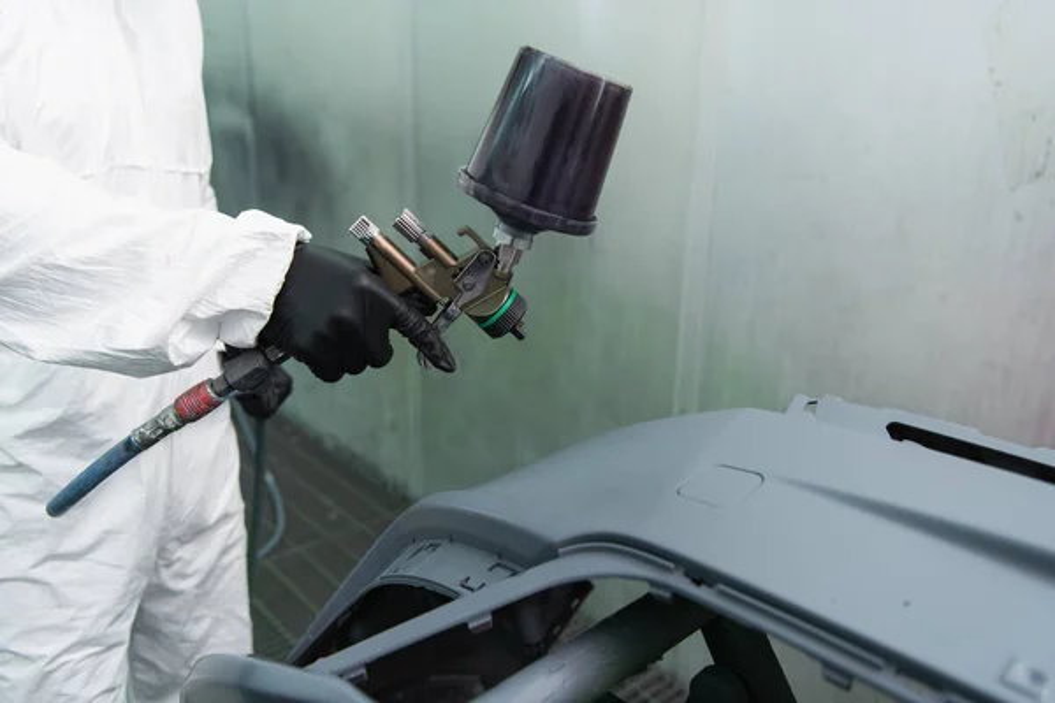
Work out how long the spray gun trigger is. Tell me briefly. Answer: I make the spray gun trigger about 10.0 cm.
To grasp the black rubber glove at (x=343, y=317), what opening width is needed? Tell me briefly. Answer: Maybe 9.2 cm.
